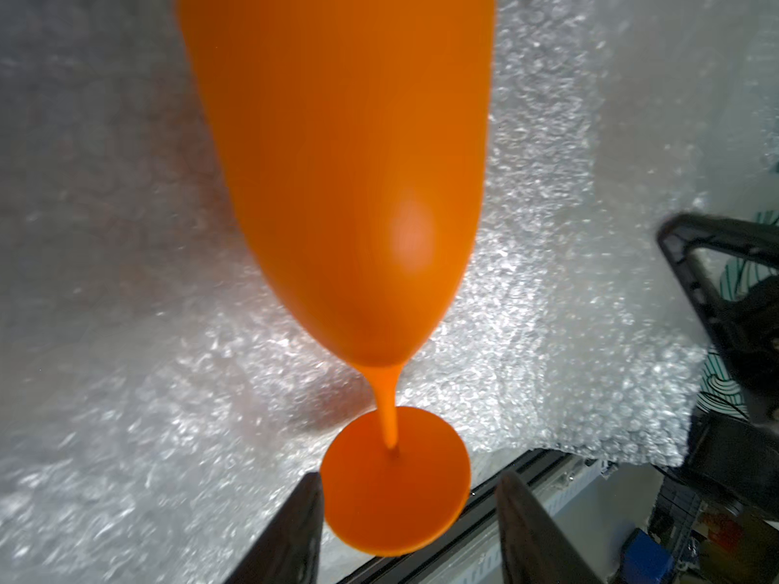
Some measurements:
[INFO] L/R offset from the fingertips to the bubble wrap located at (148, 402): 10.3 cm to the left.
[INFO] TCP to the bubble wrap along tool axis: 3.5 cm.
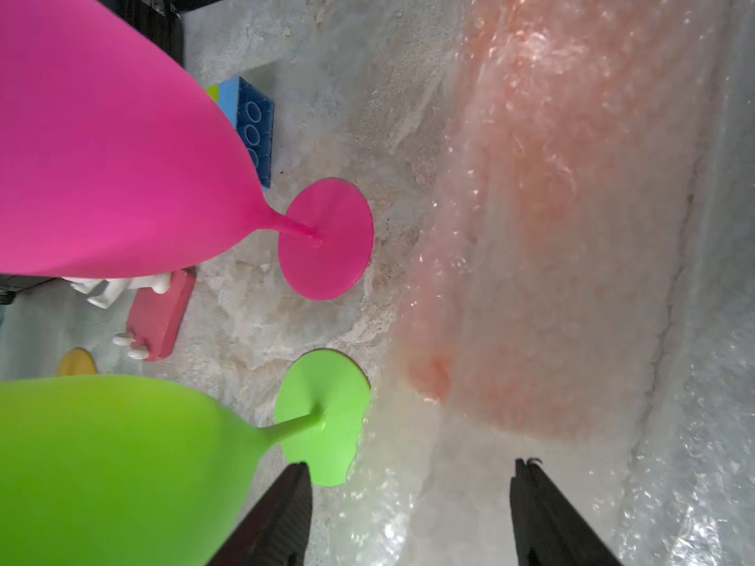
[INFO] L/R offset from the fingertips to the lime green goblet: 7.8 cm to the left.
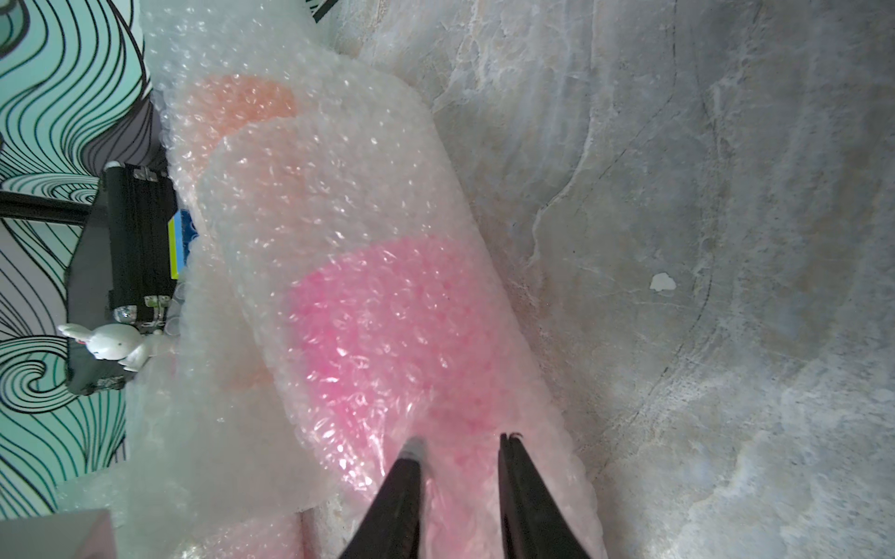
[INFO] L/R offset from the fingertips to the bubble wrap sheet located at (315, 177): 5.4 cm to the left.
